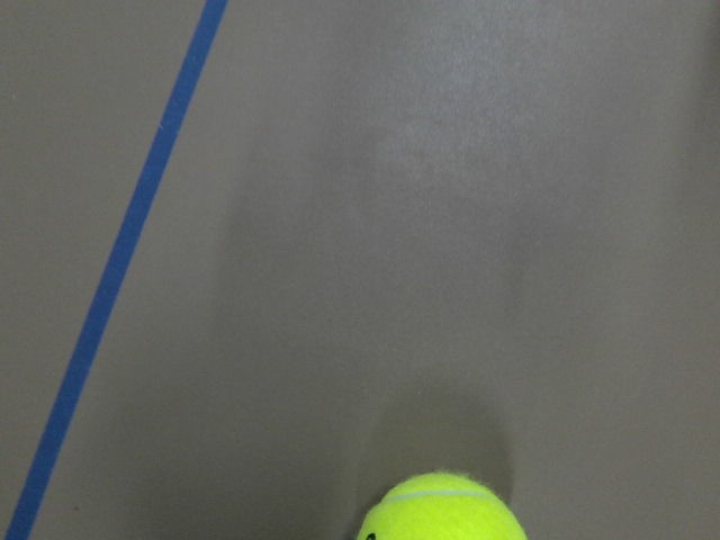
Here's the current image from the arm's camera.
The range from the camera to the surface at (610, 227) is 22.5 centimetres.
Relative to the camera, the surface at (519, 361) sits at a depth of 22.0 centimetres.
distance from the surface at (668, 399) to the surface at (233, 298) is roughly 19.1 centimetres
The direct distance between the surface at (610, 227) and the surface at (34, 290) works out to 24.5 centimetres.
